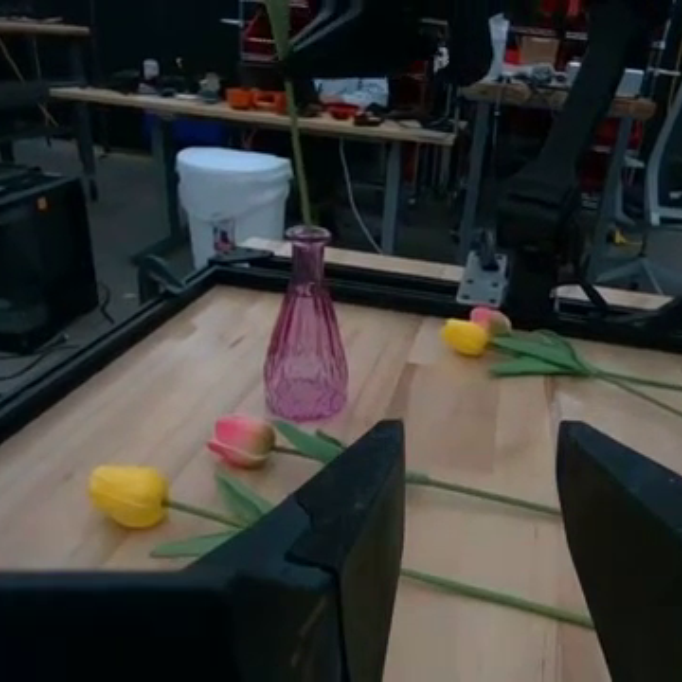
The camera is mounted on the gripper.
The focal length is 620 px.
> On the horizontal interval spanning the centers of the pink vase and the green leaf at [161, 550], which end, left or right, is the green leaf at?
Options: right | left
left
> If a pointer landed on the pink vase when it was meant for the green leaf, which direction would correct it, left or right?
Options: left | right
left
